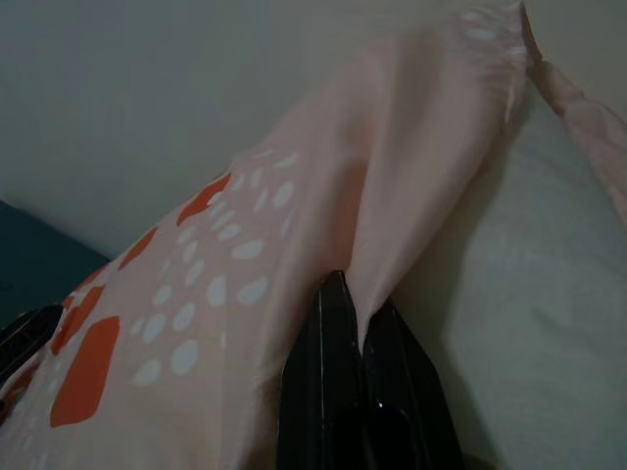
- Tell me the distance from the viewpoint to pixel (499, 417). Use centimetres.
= 8.2
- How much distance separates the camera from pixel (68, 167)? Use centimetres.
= 97.6
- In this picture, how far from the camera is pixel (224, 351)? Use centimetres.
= 11.4
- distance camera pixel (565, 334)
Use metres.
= 0.086
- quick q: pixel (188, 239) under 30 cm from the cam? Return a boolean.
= True
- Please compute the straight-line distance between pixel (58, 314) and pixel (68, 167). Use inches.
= 32.1
